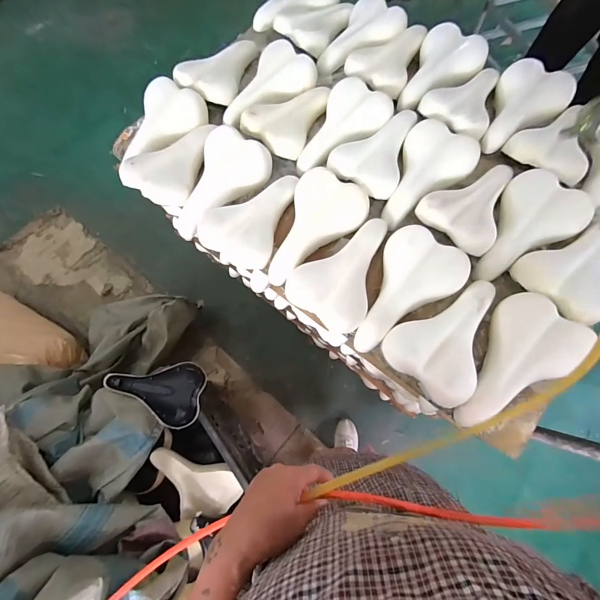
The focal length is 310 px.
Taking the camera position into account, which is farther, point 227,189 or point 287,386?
point 287,386

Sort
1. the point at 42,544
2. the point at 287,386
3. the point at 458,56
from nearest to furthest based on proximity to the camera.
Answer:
the point at 42,544 < the point at 458,56 < the point at 287,386

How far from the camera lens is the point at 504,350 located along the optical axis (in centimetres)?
54.4

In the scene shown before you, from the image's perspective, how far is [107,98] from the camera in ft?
6.13

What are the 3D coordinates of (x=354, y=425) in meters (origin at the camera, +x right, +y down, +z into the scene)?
(0.209, 0.480, 1.205)

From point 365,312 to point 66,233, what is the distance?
5.387 ft

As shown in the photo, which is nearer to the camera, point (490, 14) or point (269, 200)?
point (269, 200)

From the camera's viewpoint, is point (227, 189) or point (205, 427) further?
point (205, 427)

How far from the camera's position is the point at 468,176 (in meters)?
0.70

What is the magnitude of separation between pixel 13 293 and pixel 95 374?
0.72m

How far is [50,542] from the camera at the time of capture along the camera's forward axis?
625 mm

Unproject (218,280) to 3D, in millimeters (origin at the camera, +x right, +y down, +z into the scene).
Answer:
(-346, -81, 1337)

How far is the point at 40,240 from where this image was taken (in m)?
1.55

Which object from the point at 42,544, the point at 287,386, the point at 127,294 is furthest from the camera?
the point at 127,294

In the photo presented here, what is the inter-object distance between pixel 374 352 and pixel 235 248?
1.166 feet

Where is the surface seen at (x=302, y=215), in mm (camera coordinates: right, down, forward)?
(4, -172, 642)

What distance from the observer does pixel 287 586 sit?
235mm

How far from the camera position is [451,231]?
59.9 cm

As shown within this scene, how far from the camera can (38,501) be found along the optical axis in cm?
65.3

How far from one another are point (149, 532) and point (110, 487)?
0.14 metres

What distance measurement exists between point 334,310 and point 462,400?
25.8 cm

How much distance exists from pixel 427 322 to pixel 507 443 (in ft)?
0.81

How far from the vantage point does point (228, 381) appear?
129.7 centimetres
